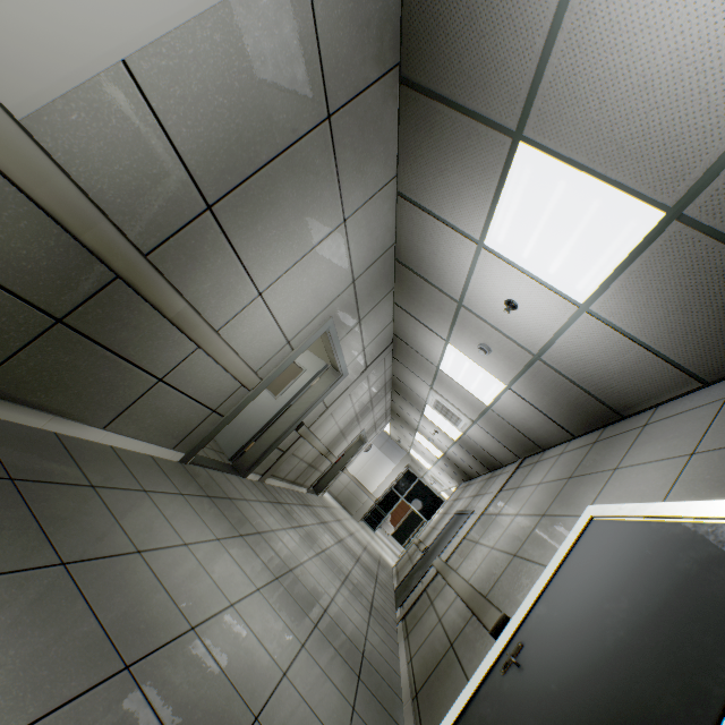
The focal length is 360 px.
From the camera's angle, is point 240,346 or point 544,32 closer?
point 544,32

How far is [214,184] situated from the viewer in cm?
206

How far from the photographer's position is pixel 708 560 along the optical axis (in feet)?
5.10

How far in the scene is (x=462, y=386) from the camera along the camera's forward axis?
19.2 ft

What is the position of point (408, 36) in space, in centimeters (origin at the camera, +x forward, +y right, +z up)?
(234, 30, 210)

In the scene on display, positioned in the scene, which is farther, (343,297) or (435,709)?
(343,297)

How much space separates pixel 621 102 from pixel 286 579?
164 inches

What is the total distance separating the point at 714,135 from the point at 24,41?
2770 mm

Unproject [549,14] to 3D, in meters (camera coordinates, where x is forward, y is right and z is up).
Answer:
(1.76, 0.91, 1.69)

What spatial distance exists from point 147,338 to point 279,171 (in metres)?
1.39

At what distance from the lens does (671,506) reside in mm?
1992

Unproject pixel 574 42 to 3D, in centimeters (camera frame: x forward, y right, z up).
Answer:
(177, 104, 157)

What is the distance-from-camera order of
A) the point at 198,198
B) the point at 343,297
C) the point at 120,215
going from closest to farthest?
the point at 120,215, the point at 198,198, the point at 343,297

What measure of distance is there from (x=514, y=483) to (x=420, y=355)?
246 cm

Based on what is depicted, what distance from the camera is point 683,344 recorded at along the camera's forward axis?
2531mm

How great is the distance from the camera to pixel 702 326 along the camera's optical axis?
92.2 inches

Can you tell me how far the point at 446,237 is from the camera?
3.48 m

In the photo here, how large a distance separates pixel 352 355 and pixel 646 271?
3788 mm

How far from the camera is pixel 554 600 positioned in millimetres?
2328

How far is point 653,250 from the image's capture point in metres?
2.22

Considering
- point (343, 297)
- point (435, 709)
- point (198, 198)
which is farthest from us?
point (343, 297)

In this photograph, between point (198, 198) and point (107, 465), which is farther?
point (107, 465)

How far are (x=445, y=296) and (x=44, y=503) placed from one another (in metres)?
3.83
